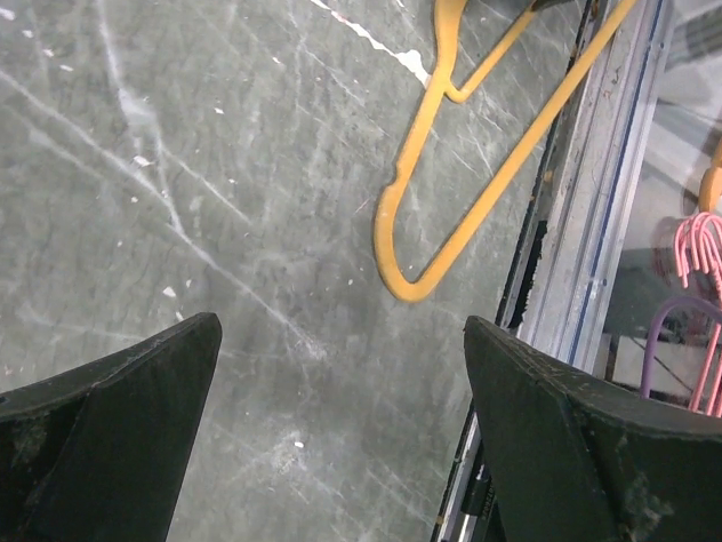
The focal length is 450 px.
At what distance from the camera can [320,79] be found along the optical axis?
269mm

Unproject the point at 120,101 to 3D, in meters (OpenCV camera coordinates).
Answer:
(-0.120, -0.084, 0.221)

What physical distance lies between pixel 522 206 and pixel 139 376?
1.010 feet

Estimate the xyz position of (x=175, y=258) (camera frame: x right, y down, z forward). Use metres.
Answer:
(-0.096, -0.006, 0.230)

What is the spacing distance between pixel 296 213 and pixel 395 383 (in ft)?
0.41

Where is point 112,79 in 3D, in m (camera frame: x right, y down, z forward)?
(-0.123, -0.095, 0.219)

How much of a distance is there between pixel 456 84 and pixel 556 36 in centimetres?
12.0

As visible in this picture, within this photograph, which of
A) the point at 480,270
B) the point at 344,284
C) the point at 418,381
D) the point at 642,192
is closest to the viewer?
the point at 344,284

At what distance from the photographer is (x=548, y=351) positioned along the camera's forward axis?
1.145 ft

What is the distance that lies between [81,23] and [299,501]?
275 millimetres

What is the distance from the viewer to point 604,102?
0.39 m

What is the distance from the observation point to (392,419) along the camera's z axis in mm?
285

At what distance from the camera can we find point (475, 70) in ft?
1.06

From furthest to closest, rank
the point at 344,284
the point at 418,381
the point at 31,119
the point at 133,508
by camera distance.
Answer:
1. the point at 418,381
2. the point at 344,284
3. the point at 31,119
4. the point at 133,508

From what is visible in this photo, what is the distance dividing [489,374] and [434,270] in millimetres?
178

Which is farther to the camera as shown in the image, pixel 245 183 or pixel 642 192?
pixel 642 192

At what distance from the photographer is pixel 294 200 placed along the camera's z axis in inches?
10.23

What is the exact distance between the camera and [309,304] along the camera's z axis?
0.860ft

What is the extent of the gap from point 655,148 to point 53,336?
1.611 ft

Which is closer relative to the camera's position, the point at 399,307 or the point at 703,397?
the point at 399,307

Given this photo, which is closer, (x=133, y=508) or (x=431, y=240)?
(x=133, y=508)

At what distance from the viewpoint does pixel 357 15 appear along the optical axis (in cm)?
28.2

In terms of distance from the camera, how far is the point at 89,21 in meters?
0.22
